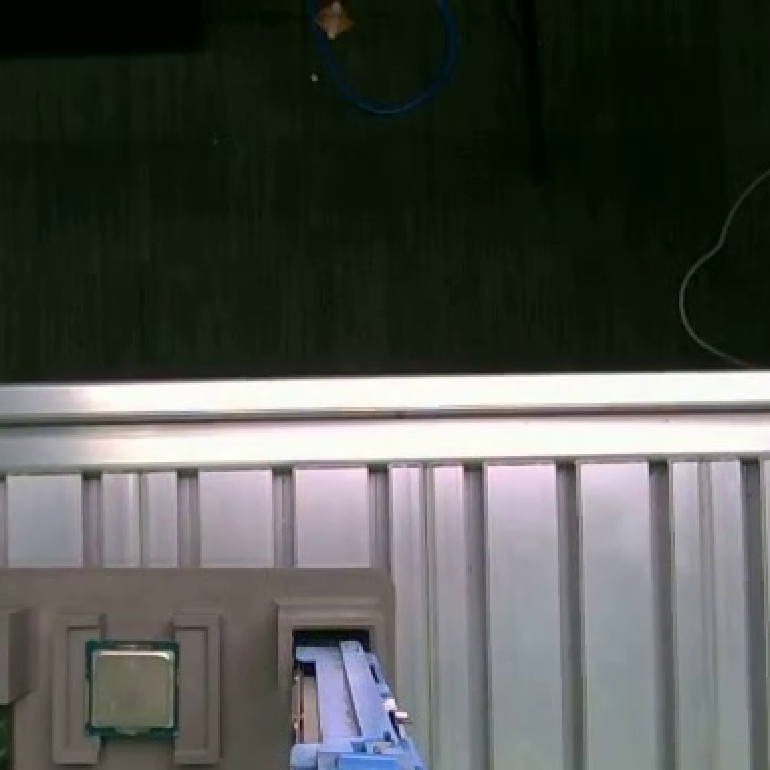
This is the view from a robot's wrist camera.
- I want a half-size crop that excludes the square chip near x=130, y=674. Which half do I discard, left or right?
- Left.
- If this photo were mirrored side-to-side, on which side of centre would the square chip near x=130, y=674 be: left or right?
- Right.
